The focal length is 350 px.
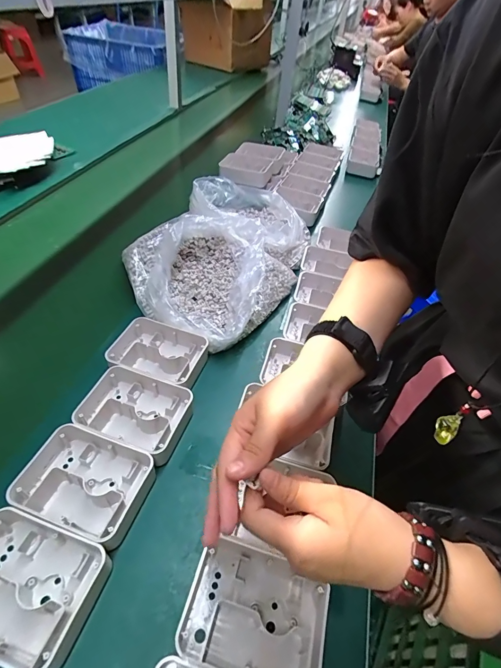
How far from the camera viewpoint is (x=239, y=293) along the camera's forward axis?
58.1 cm

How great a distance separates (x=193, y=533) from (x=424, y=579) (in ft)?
0.89

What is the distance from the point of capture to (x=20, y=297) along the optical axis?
0.63 m

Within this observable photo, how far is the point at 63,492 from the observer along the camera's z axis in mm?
406

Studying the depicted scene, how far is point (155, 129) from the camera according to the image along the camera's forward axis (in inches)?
48.28

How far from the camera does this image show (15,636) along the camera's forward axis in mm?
315

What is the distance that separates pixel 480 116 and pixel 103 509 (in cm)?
49.2

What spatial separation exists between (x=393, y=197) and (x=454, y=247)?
0.07 metres

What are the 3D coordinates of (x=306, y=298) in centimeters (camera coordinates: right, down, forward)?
(11.1, -7.0, 69.0)

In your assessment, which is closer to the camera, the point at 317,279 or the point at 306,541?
the point at 306,541

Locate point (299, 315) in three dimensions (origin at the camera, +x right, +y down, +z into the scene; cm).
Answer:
(8.8, -3.3, 62.6)

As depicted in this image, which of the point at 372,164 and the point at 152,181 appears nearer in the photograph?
the point at 152,181

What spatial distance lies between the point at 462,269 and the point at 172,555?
395mm

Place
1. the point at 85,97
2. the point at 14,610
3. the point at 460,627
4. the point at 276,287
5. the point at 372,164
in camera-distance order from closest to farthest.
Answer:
1. the point at 460,627
2. the point at 14,610
3. the point at 276,287
4. the point at 372,164
5. the point at 85,97

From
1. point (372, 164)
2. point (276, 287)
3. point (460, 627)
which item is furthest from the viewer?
point (372, 164)

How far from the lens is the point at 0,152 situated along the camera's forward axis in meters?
1.05

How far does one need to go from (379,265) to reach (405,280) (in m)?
0.03

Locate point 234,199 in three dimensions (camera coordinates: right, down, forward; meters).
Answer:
(-0.040, -0.327, 0.849)

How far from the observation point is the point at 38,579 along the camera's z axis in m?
0.34

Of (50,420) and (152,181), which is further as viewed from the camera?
(152,181)

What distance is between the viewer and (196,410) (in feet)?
1.62

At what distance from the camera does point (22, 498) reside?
37.8cm

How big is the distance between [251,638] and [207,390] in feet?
0.93
